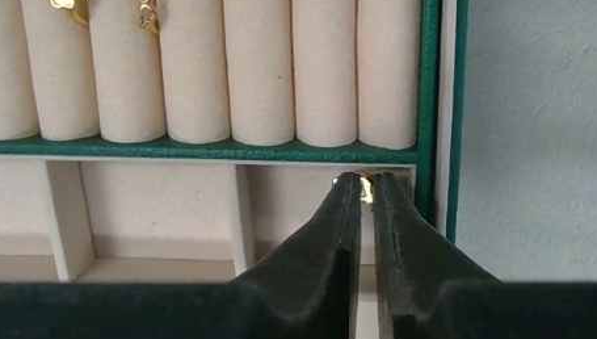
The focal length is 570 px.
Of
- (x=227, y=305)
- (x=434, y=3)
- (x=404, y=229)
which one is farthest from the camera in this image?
(x=434, y=3)

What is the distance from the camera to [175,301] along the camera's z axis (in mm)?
35

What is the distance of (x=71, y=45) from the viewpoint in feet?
0.469

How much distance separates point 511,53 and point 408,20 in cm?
6.9

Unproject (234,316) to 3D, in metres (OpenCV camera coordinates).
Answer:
(-0.004, 0.008, 0.034)

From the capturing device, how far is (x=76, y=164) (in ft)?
0.545

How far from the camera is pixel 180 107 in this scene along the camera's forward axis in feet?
0.472

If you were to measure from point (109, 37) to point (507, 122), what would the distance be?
12.6 centimetres

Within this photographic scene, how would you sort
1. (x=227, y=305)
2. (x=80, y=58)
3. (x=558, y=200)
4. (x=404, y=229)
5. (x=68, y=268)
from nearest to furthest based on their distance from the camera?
(x=227, y=305)
(x=404, y=229)
(x=80, y=58)
(x=68, y=268)
(x=558, y=200)

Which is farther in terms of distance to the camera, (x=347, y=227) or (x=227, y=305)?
(x=347, y=227)

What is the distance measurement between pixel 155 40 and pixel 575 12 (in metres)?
0.127

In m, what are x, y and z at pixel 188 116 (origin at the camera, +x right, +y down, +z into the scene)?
(-0.027, -0.013, 0.144)

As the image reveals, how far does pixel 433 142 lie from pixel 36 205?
0.117 m

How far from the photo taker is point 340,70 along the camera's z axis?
0.438 ft

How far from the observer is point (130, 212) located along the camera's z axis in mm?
173

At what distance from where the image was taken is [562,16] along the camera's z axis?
171mm

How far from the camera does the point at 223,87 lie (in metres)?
0.142

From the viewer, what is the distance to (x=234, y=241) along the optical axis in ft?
0.522

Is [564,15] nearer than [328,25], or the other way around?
[328,25]

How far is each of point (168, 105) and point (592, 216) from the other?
15.0 cm

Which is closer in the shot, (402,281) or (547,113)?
(402,281)

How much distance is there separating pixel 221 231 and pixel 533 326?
14.3 cm

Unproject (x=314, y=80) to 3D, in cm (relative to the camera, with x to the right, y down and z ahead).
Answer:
(0.4, -2.1, 13.5)
